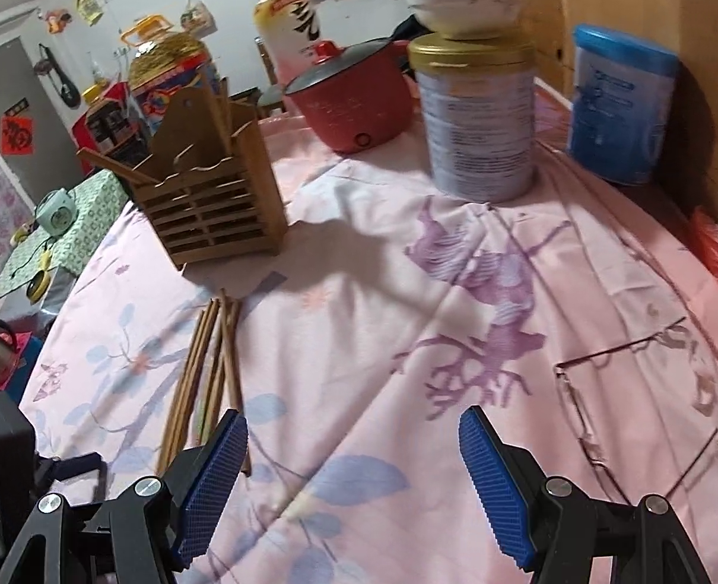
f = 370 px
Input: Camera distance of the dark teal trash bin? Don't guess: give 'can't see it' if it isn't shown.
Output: can't see it
Input: Give the pixel coordinates of the holder. Don't guess: give 'can't see it' if it isn't shown.
Output: (217, 201)
Input: For this image, determine the depth of the chopsticks near (216, 380). Don't guess: give 'can't see it' if it isn't shown.
Output: 296 mm
Input: Kindly provide the distance between the spot at (545, 57) and the red pot near (353, 100). Don't guess: give 'can't see it' if it isn't shown.
Output: 514 mm
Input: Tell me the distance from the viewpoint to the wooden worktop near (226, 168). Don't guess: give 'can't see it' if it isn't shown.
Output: can't see it
Input: Point to a tin can. Don't guess: give 'can't see it' if it isn't shown.
Output: (481, 118)
